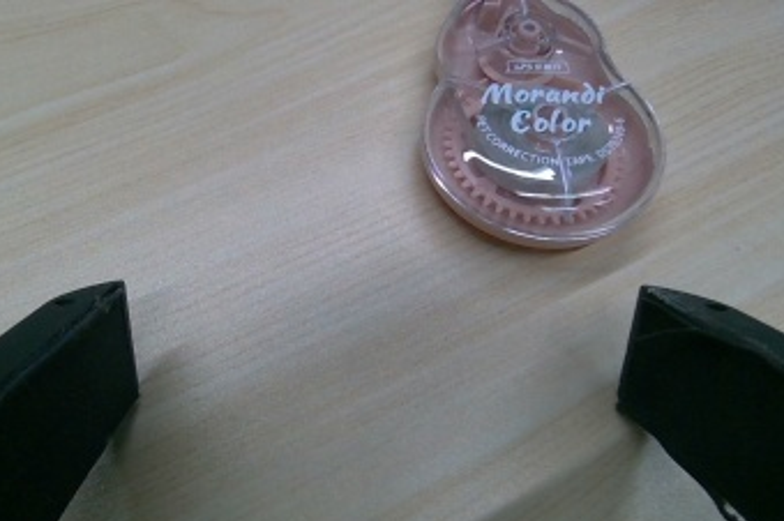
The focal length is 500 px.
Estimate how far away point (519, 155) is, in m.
0.103
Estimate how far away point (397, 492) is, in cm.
9.0
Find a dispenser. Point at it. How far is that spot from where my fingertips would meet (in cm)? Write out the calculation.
Where the fingertips would meet: pixel (374, 310), depth ≈ 11.4 cm
Dispenser: pixel (540, 139), depth ≈ 10.4 cm
Ahead = object depth − fingertip depth = 10.4 − 11.4 = -1.0 cm
Right of the fingertips ≈ 3.4 cm
Down from the fingertips ≈ -3.6 cm
Distance = √(ahead² + right² + down²) = √((-1.0)² + 3.4² + (-3.6)²) = 5.1 cm
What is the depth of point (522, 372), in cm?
9.9
